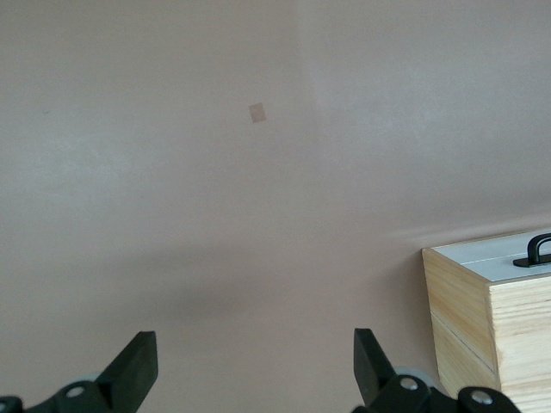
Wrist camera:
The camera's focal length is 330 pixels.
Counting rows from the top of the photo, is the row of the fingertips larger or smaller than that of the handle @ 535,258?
larger

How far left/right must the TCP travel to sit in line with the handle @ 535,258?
33.1 centimeters to the right

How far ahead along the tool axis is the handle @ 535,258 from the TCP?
24.9 centimeters

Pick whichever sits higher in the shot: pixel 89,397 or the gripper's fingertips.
the gripper's fingertips

